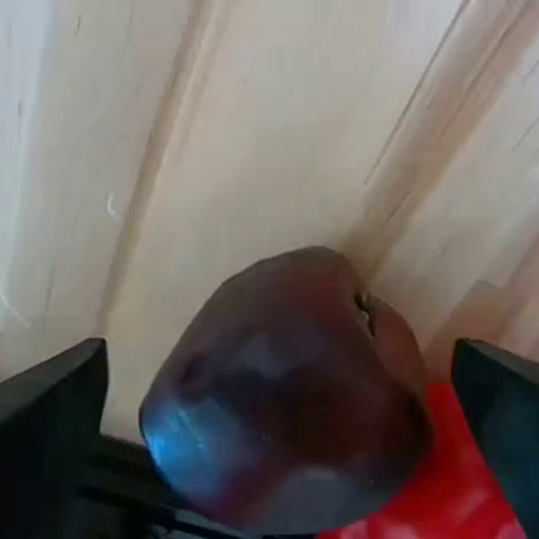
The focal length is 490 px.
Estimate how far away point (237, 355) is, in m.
0.11
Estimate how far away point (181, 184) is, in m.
0.14
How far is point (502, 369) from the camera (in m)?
0.09
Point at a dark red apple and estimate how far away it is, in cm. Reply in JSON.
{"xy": [283, 393], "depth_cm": 10.4}
